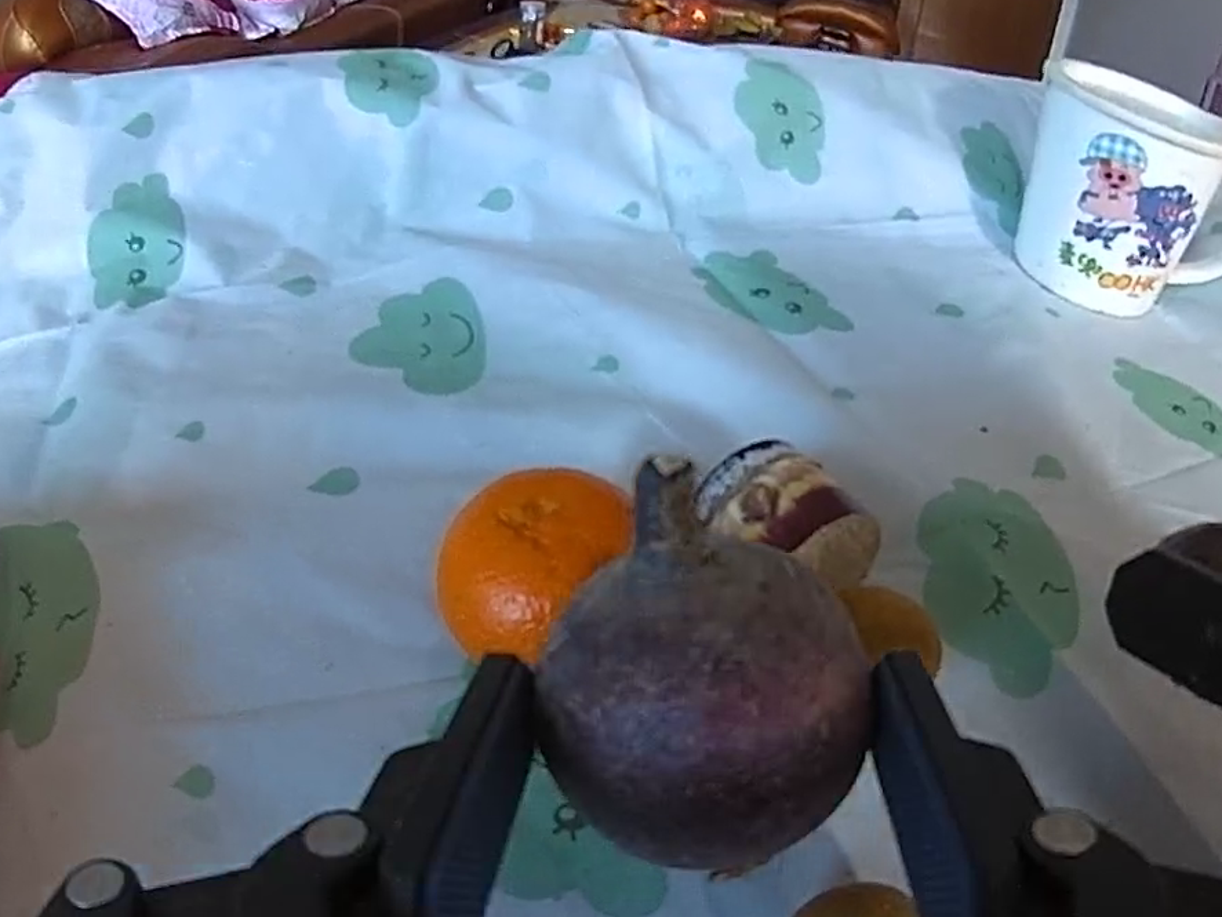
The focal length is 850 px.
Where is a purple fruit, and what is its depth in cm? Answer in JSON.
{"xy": [705, 676], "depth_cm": 9.8}
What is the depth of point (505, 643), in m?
0.15
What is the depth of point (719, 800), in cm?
9.6
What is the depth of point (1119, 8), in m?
3.22
